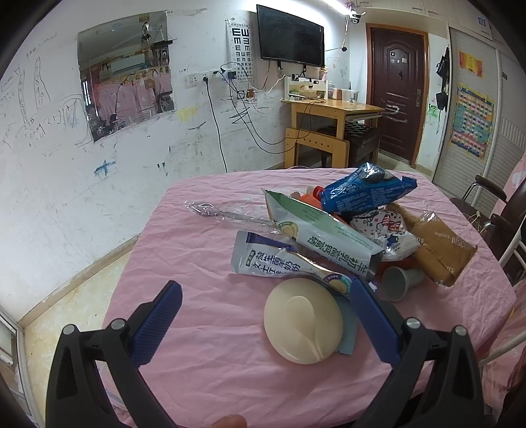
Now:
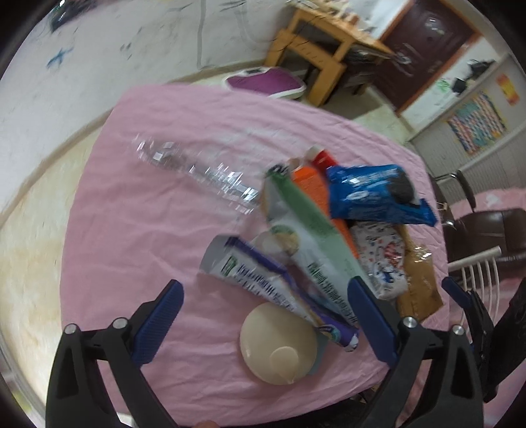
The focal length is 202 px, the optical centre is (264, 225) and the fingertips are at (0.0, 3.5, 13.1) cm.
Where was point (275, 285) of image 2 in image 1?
[283, 257]
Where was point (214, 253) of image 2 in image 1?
[238, 251]
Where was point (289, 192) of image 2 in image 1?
[285, 201]
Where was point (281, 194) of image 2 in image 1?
[278, 203]
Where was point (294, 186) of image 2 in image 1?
[286, 196]
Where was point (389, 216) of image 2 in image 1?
[375, 199]
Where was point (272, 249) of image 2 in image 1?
[283, 240]
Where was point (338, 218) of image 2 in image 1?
[332, 212]
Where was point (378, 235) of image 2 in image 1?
[373, 215]
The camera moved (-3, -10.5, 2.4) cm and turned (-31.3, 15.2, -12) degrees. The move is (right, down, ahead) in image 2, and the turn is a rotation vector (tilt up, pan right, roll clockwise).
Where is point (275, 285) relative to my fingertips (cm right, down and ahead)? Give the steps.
Match in image 1: (283, 257)
Lens distortion: small
Without the rotation = (283, 257) rotated by (31.3, -15.2, 12) degrees = (232, 139)
Shift in y = 139 - 285 = -146 px
Pixels from centre = 139 - 225 = -86 px
Depth = (focal length * move down - pixels from centre * move ahead) / shift = (202 * (-10.5) - (-86) * 2.4) / (-146) = (-2121 - (-206.4)) / (-146) = -1914.6 / (-146) = 13.1 cm
Right of the camera = (x - centre x) * depth / focal length = (275 - 264) * 13.1 / 202 = 0.7 cm
Down from the camera = (y - centre y) * depth / focal length = (285 - 225) * 13.1 / 202 = 3.9 cm
From the fingertips = (right, down, depth) - fingertips = (0.7, 3.9, 13.1) - (0.0, 3.5, 13.1) = (0.7, 0.4, 0.0) cm
Would the fingertips close on that exact spot? yes
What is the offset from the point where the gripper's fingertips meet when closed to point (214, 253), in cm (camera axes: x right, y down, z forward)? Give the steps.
Match in image 1: (238, 251)
Lens distortion: small
Without the rotation = (238, 251) rotated by (31.3, -15.2, 12) degrees = (181, 119)
Shift in y = 119 - 253 = -134 px
Pixels from centre = 119 - 225 = -106 px
Depth = (focal length * move down - pixels from centre * move ahead) / shift = (202 * (-10.5) - (-106) * 2.4) / (-134) = (-2121 - (-254.4)) / (-134) = -1866.6 / (-134) = 13.9 cm
Right of the camera = (x - centre x) * depth / focal length = (214 - 264) * 13.9 / 202 = -3.4 cm
Down from the camera = (y - centre y) * depth / focal length = (253 - 225) * 13.9 / 202 = 1.9 cm
From the fingertips = (right, down, depth) - fingertips = (-3.4, 1.9, 13.9) - (0.0, 3.5, 13.1) = (-3.4, -1.6, 0.8) cm
Would the fingertips close on that exact spot? maybe
